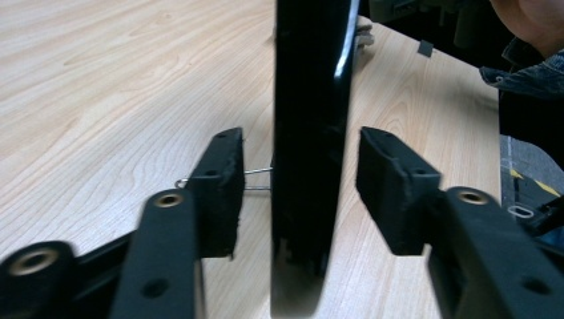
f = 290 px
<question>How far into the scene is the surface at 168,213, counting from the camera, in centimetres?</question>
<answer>7.0 centimetres</answer>
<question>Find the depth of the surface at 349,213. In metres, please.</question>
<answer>0.231 metres</answer>
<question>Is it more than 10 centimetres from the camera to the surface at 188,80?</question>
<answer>yes</answer>
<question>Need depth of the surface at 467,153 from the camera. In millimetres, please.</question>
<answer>310 millimetres</answer>
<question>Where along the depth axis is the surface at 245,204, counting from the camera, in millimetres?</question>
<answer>216 millimetres</answer>
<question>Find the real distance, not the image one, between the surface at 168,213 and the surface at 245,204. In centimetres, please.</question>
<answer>14.8 centimetres</answer>
